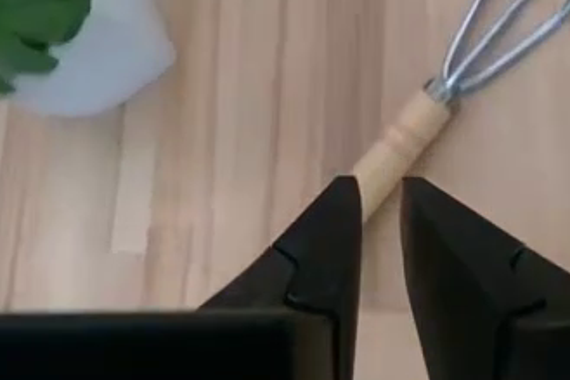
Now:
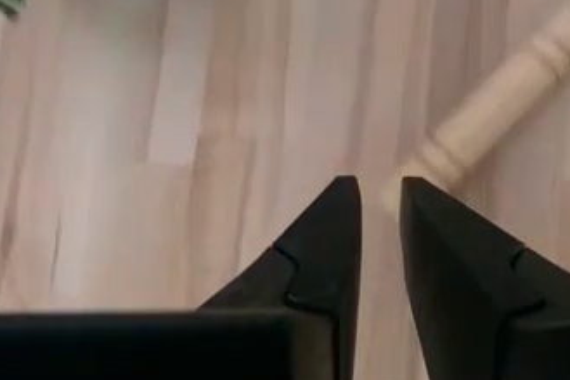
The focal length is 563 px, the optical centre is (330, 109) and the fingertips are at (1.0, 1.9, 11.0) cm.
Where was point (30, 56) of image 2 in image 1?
[22, 173]
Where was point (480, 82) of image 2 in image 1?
[351, 168]
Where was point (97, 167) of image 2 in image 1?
[74, 259]
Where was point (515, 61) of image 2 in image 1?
[375, 150]
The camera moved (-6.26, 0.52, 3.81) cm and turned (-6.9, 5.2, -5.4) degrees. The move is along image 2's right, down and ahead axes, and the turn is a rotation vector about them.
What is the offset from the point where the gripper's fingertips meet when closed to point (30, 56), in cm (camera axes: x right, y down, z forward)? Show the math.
Same point in image 1: (22, 173)
Lens distortion: small
With the camera's turn undone = (22, 173) rotated by (6.9, -5.2, 5.4) degrees = (-49, 73)
Shift in x = -49 - 30 = -79 px
Pixels from centre = -49 - 330 = -379 px
Depth = (focal length * move right - pixels from centre * move ahead) / shift = (563 * (-6.26) - (-379) * 3.81) / (-79) = (-3524.38 - (-1443.99)) / (-79) = -2080.39 / (-79) = 26.3 cm
Right of the camera: about -14.2 cm
Down from the camera: about -2.5 cm
From the fingertips = (right, down, depth) - fingertips = (-14.2, -2.5, 26.3) - (1.0, 1.9, 11.0) = (-15.2, -4.4, 15.3) cm
Between the fingers? no
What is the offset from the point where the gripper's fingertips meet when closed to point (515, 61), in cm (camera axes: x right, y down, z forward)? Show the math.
Same point in image 1: (375, 150)
Lens distortion: small
With the camera's turn undone = (375, 150) rotated by (6.9, -5.2, 5.4) degrees = (323, 84)
Shift in x = 323 - 515 = -192 px
Pixels from centre = 323 - 330 = -7 px
Depth = (focal length * move right - pixels from centre * move ahead) / shift = (563 * (-6.26) - (-7) * 3.81) / (-192) = (-3524.38 - (-26.67)) / (-192) = -3497.71 / (-192) = 18.2 cm
Right of the camera = (x - centre x) * depth / focal length = (515 - 330) * 18.2 / 563 = 6.0 cm
Down from the camera = (y - centre y) * depth / focal length = (61 - 109) * 18.2 / 563 = -1.6 cm
From the fingertips = (right, down, depth) - fingertips = (6.0, -1.6, 18.2) - (1.0, 1.9, 11.0) = (5.0, -3.5, 7.2) cm
Between the fingers? no
